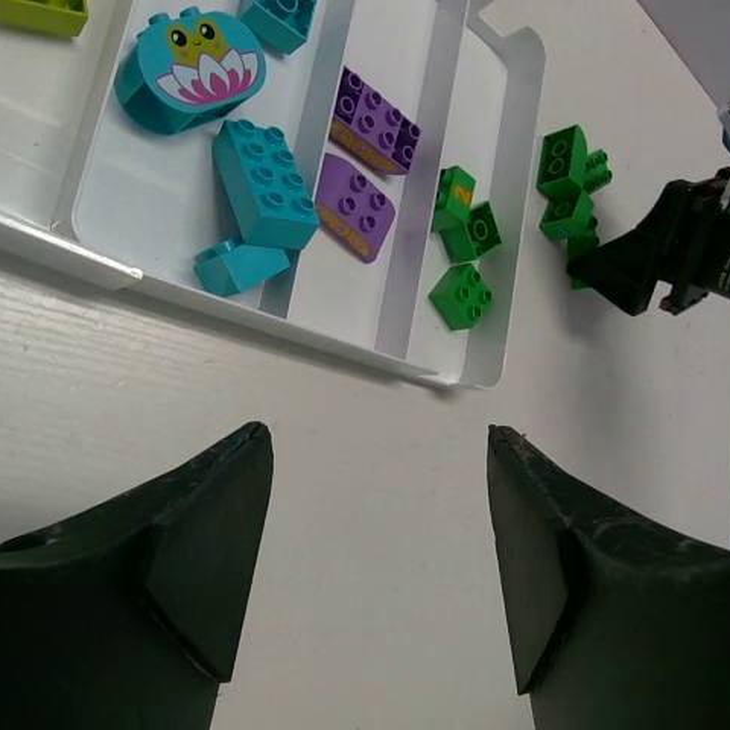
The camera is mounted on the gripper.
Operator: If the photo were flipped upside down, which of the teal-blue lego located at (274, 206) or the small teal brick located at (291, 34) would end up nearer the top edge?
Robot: The teal-blue lego
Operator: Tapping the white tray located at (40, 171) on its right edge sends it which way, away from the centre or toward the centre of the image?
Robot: Away from the centre
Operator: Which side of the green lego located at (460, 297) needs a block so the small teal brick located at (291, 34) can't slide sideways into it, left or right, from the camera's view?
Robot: Left
